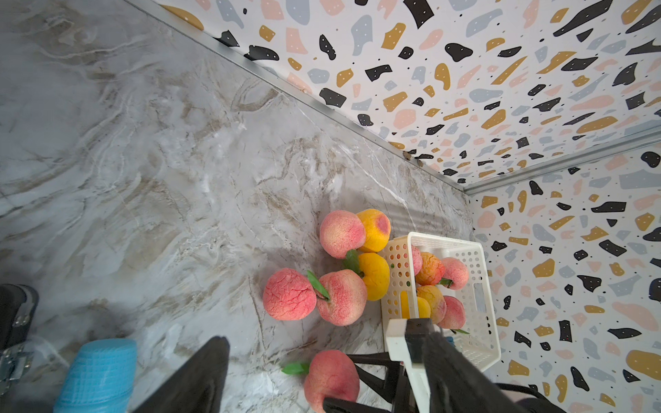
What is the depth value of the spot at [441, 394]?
81 mm, roughly.
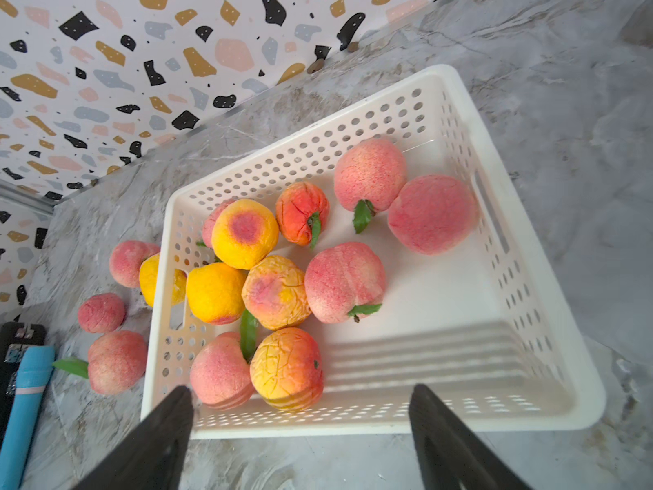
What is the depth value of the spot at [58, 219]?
637 mm, roughly.
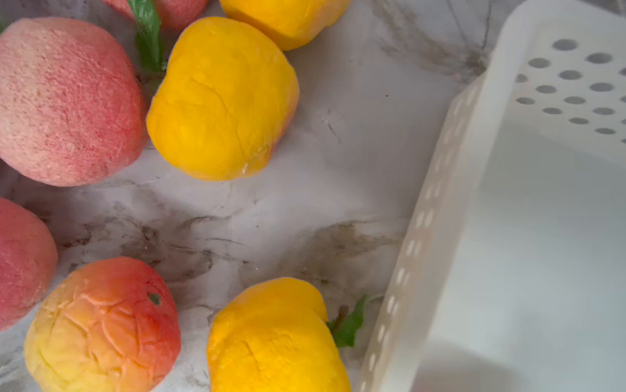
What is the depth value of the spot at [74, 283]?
155 mm, roughly.
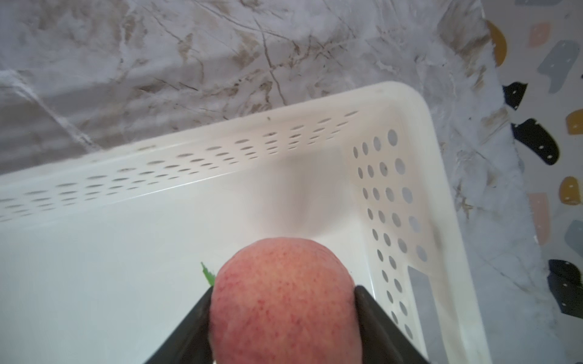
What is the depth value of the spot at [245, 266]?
81 mm, roughly.
